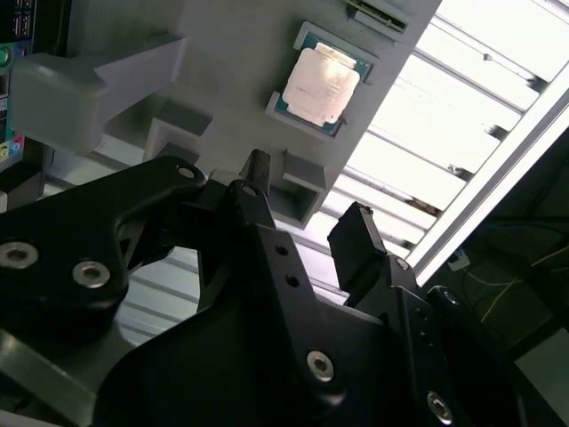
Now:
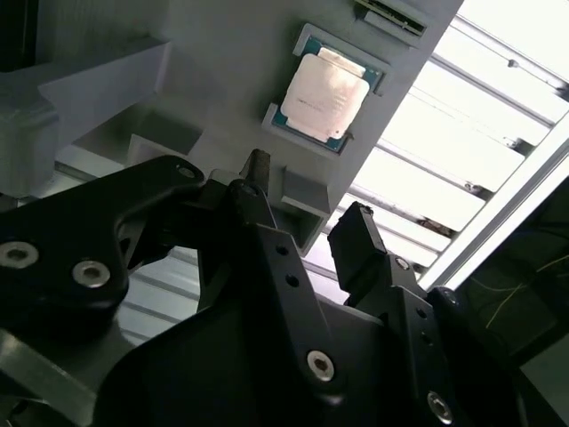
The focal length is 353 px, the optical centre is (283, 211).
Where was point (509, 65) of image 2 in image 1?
[484, 59]
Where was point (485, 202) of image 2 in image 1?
[466, 182]
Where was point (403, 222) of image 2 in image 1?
[392, 202]
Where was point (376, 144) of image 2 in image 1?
[367, 129]
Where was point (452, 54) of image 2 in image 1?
[433, 49]
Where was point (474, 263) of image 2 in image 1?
[458, 240]
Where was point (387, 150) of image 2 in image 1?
[377, 135]
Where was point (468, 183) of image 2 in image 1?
[450, 166]
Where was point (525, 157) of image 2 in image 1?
[501, 141]
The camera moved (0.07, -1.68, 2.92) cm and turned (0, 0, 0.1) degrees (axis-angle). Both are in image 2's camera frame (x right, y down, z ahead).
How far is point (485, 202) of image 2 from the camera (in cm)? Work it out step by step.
Same point in image 1: (466, 182)
Lens distortion: small
Without the rotation = (466, 182) rotated by (0, 0, -0.1) degrees = (466, 182)
Parallax in y = 182 − 202 = -20 px
Pixels from centre = 182 − 211 = -29 px
Depth = (focal length × move down − pixels from centre × move ahead) ÷ parallax = (353 × (-1.68) − (-29) × 2.92) ÷ (-20) = (-593.04 − (-84.68)) ÷ (-20) = -508.36 ÷ (-20) = 25.4 cm
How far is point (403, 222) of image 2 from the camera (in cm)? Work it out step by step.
Same point in image 1: (392, 202)
Lens distortion: small
Without the rotation = (392, 202) rotated by (0, 0, -0.1) degrees = (392, 202)
Parallax in y = 202 − 222 = -20 px
Pixels from centre = 202 − 211 = -9 px
Depth = (focal length × move down − pixels from centre × move ahead) ÷ parallax = (353 × (-1.68) − (-9) × 2.92) ÷ (-20) = (-593.04 − (-26.28)) ÷ (-20) = -566.76 ÷ (-20) = 28.3 cm
